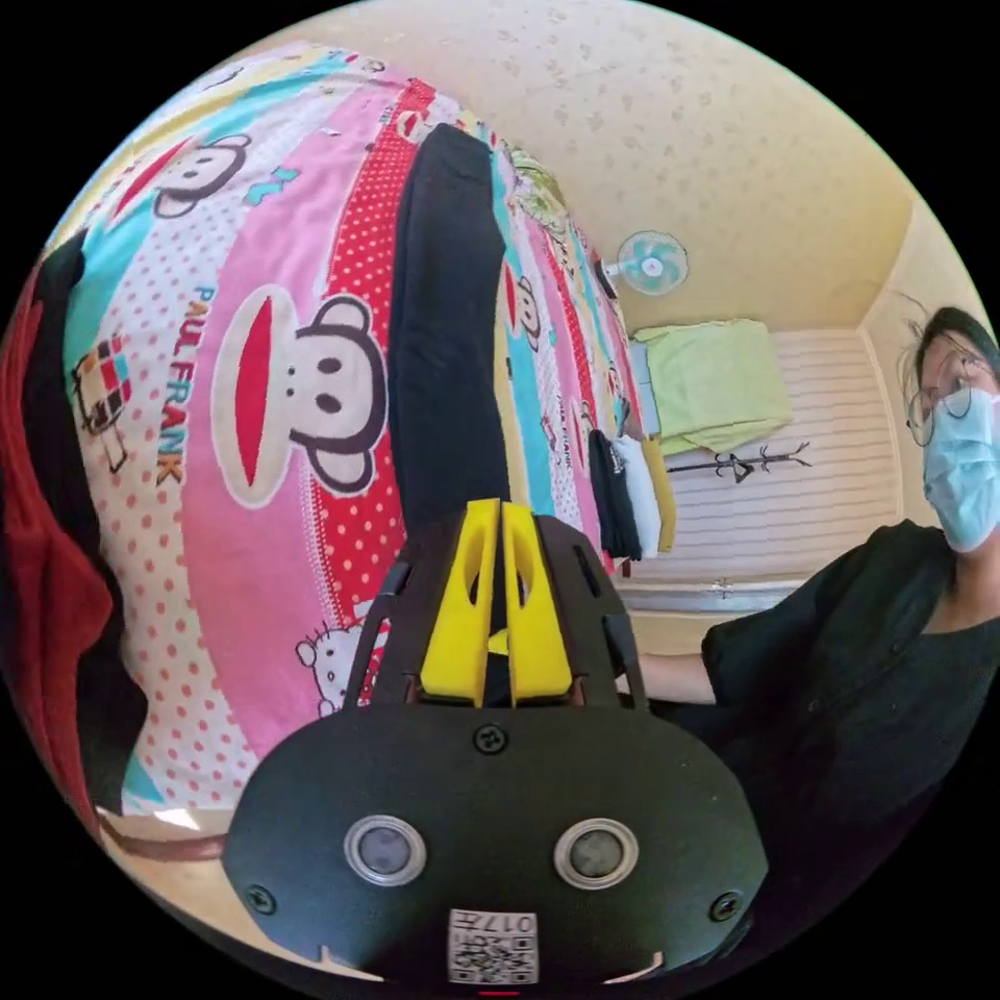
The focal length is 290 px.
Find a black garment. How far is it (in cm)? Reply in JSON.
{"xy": [616, 516], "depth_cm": 61.1}
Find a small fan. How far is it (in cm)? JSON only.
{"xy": [654, 276], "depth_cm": 88.6}
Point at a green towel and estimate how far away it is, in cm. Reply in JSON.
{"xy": [717, 386], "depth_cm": 151.5}
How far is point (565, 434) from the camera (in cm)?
53.5
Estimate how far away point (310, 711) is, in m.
0.148
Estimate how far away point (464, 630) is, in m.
0.072
